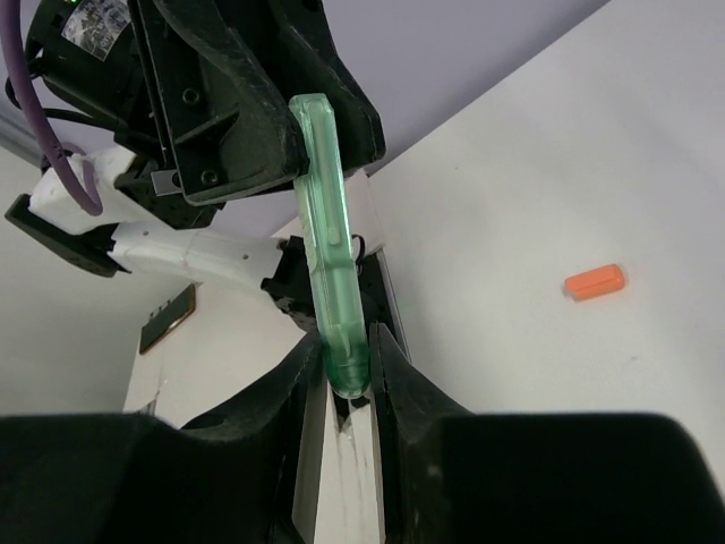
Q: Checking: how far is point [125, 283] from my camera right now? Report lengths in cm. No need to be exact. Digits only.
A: 85
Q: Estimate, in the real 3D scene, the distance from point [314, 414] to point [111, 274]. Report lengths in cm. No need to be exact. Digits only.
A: 47
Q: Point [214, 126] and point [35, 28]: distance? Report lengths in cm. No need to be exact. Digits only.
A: 14
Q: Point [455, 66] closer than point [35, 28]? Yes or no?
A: no
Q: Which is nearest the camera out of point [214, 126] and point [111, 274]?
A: point [214, 126]
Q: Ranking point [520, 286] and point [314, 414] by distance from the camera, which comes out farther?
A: point [520, 286]
